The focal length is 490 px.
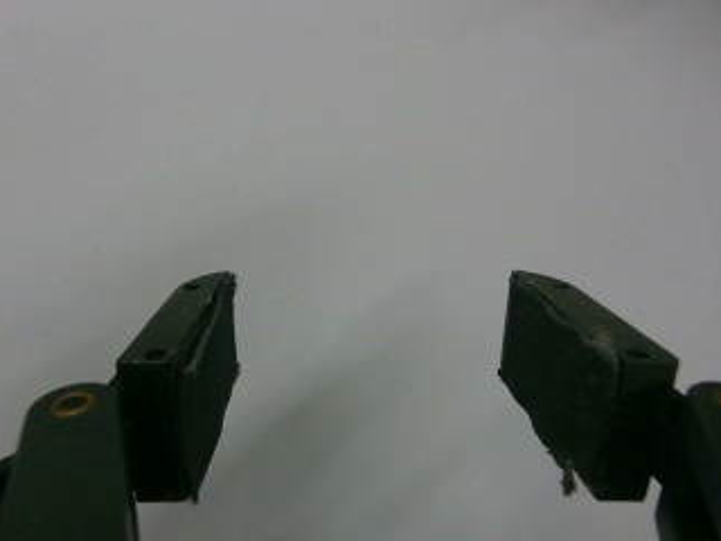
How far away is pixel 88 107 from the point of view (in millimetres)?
176

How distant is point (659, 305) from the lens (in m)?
0.176

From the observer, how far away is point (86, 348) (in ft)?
0.434

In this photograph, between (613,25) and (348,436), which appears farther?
(613,25)

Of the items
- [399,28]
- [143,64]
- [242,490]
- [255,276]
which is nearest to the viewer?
[242,490]

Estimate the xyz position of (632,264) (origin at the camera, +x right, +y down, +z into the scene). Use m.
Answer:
(0.098, -0.002, 0.183)

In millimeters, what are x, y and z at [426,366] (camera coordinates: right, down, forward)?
(20, 29, 150)

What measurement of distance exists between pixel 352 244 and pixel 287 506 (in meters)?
0.083

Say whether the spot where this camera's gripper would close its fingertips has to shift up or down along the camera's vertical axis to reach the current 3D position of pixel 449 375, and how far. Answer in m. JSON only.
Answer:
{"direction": "down", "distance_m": 0.024}

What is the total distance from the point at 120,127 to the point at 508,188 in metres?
0.148

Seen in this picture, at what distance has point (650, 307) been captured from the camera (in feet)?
0.573

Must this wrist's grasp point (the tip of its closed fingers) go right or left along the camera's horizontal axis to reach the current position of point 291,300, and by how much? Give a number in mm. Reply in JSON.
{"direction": "left", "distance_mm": 24}

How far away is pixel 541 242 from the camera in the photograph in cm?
18.2

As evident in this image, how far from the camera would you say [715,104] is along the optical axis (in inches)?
9.56

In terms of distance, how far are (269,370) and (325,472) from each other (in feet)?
0.104

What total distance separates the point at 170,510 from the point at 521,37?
0.253 m

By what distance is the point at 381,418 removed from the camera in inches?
5.48

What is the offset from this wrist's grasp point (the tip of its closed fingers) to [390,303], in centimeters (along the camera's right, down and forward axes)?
(0.7, 0.3, 4.4)

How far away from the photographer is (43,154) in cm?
16.2

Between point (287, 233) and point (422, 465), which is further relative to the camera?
point (287, 233)

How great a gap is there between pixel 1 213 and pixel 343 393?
0.122 meters

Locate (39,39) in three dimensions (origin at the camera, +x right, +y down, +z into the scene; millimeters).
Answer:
(-130, -94, 189)

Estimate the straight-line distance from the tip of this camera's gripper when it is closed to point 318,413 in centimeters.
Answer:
4.2

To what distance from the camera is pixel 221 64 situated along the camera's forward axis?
0.201 metres

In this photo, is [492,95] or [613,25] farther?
[613,25]

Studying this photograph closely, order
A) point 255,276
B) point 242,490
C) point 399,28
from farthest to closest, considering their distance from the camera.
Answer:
point 399,28
point 255,276
point 242,490

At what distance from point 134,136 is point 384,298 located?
10.8cm
